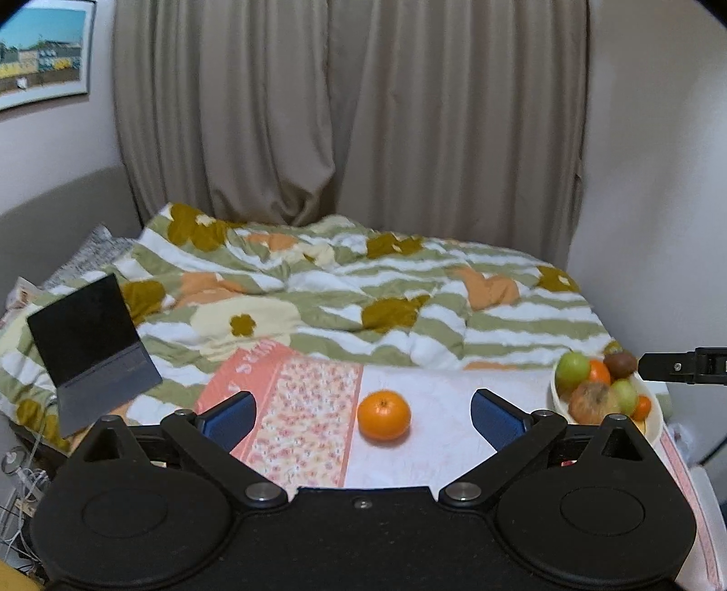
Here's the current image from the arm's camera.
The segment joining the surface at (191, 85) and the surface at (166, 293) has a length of 38.3 in.
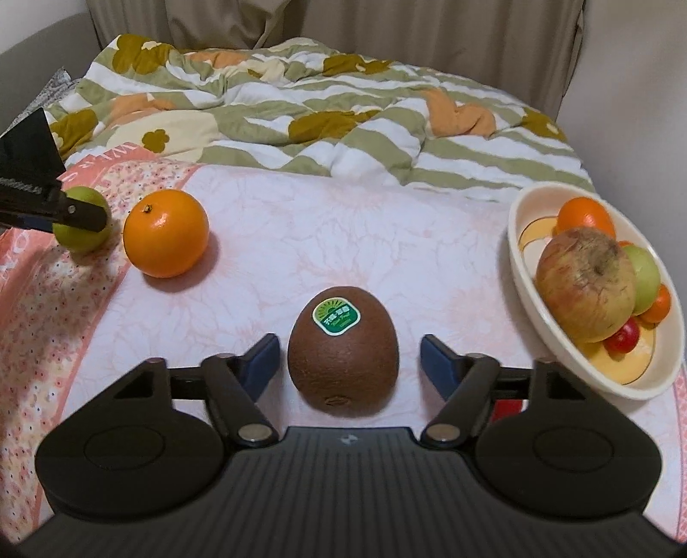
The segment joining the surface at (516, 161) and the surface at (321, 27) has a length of 37.1 in.
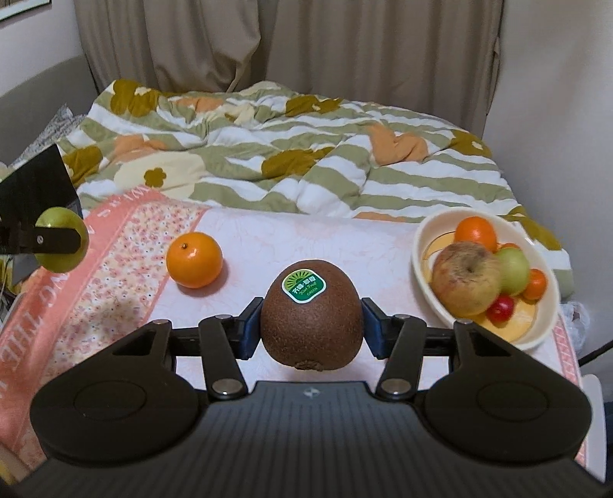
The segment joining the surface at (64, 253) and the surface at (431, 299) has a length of 11.6 in.
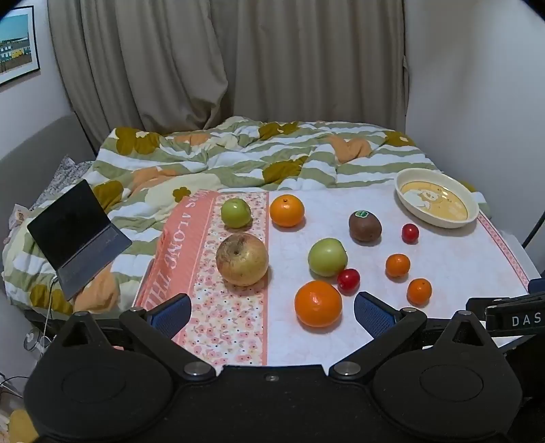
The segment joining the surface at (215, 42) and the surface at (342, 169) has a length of 38.3 in.
